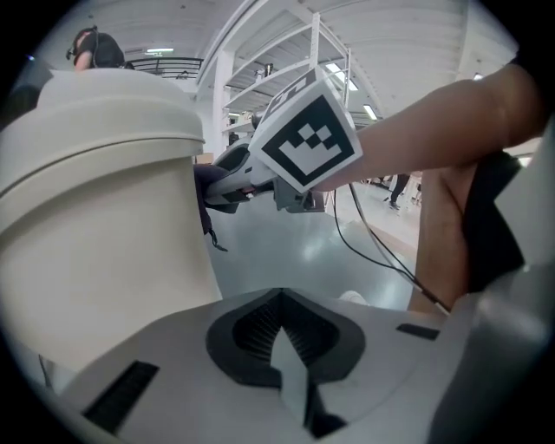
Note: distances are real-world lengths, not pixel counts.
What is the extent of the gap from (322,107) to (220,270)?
50.6 cm

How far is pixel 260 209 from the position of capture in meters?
0.898

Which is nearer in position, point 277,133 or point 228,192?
point 277,133

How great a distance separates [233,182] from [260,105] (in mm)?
2451

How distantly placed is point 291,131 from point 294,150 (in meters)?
0.014

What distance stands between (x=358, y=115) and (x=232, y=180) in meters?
6.345

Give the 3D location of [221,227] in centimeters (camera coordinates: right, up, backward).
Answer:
(-30.2, -2.5, -67.5)

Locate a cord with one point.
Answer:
(385, 248)

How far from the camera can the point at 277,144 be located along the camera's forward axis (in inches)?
3.16

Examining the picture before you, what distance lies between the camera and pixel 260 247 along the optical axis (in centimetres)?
57.0

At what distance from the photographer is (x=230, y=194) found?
0.476 ft

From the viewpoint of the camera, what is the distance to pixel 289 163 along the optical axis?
0.093 m

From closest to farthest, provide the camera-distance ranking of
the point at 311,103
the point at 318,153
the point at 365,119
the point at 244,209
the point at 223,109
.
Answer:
1. the point at 311,103
2. the point at 318,153
3. the point at 244,209
4. the point at 223,109
5. the point at 365,119

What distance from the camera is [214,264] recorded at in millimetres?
457

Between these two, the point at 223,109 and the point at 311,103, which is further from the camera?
the point at 223,109

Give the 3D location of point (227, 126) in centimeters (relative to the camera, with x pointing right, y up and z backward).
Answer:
(-86.6, 169.0, -188.8)

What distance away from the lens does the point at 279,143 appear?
0.080 meters

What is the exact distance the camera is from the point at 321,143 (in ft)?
0.262
